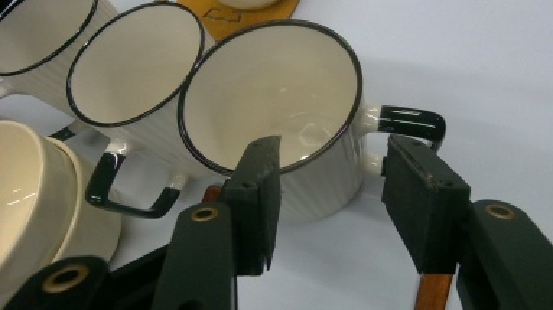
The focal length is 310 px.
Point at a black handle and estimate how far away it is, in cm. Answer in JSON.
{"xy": [402, 120], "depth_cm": 13.9}
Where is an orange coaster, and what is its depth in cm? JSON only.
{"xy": [224, 19], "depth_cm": 31.3}
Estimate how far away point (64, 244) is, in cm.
17.1
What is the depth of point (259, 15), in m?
0.303
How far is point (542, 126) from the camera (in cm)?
20.6
